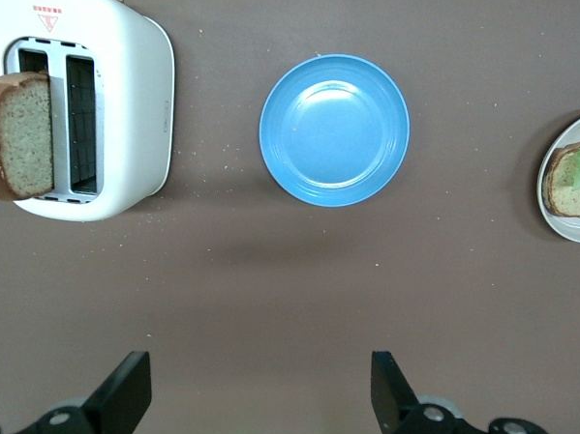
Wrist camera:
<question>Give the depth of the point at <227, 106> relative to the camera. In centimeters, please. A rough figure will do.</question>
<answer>Approximately 50 centimeters.</answer>
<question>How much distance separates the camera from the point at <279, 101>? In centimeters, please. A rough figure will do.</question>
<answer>Approximately 49 centimeters.</answer>
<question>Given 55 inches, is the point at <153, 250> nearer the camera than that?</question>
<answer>Yes.</answer>
